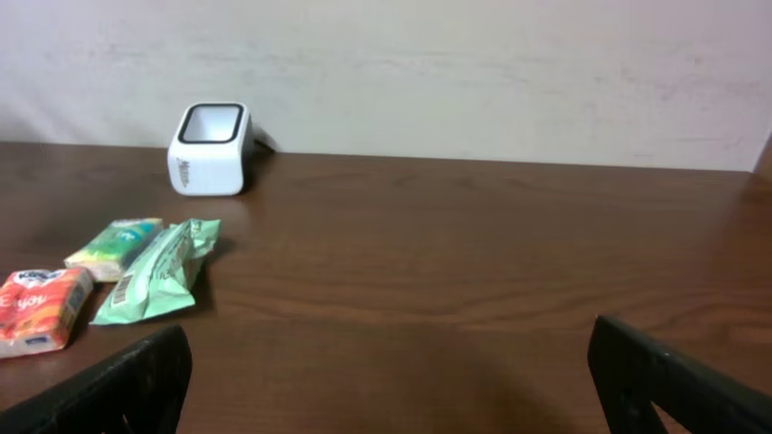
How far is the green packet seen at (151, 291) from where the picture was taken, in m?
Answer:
0.298
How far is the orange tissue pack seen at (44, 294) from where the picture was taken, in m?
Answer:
0.296
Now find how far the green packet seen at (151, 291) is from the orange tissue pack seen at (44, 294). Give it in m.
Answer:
0.081
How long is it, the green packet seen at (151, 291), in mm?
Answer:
106
